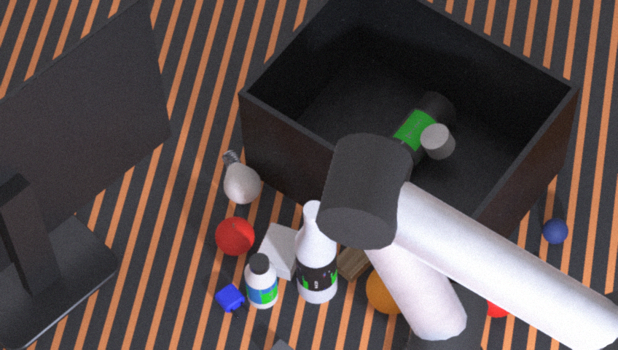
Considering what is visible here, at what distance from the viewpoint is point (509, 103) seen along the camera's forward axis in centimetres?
248.2

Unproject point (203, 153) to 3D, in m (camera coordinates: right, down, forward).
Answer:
(-0.167, -0.034, 2.561)

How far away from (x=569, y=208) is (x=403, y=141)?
0.909ft

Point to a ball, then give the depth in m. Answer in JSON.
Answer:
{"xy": [555, 230], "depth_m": 2.429}

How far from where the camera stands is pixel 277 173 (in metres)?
2.473

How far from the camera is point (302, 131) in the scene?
2316mm

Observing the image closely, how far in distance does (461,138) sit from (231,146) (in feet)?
1.203

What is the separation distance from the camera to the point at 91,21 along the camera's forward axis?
2701 mm

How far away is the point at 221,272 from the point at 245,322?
0.306ft

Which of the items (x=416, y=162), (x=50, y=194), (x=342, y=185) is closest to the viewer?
(x=342, y=185)

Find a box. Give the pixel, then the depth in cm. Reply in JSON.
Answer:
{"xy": [280, 249], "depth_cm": 243.2}

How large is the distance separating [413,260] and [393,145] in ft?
0.558

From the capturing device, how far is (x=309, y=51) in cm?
247.8

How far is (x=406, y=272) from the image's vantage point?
203.8 centimetres

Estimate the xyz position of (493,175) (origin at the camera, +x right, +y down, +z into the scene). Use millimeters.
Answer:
(289, 1, 2523)

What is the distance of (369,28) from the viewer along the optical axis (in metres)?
2.582

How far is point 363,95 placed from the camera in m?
2.607

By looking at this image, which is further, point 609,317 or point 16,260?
point 16,260

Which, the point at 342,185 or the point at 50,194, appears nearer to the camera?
the point at 342,185
